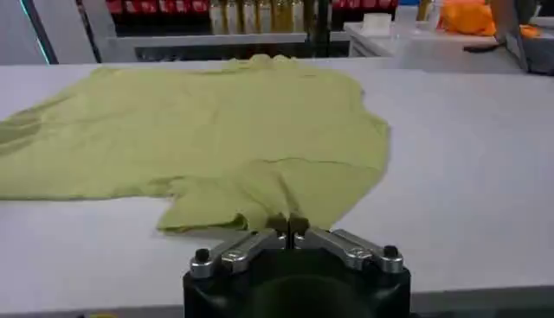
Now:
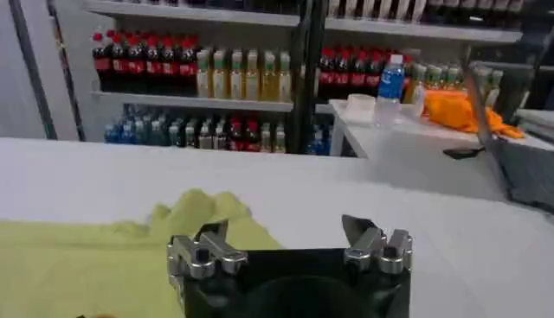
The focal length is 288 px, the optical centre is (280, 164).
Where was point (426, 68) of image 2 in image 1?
out of view
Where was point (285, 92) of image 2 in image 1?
[298, 21]
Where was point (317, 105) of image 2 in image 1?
[331, 33]
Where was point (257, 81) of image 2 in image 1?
[270, 12]
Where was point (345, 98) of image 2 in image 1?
[361, 19]
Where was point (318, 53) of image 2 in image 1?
out of view
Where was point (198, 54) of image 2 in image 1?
out of view
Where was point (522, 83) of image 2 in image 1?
out of view
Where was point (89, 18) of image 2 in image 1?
out of view
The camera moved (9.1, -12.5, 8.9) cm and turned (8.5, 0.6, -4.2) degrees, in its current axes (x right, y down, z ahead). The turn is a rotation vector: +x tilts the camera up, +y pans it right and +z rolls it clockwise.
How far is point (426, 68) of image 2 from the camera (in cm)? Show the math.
Match in image 1: out of view, so can't triangulate
Depth ≈ 129.1 cm
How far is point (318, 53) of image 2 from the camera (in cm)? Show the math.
Match in image 1: out of view, so can't triangulate
Depth ≈ 112.0 cm
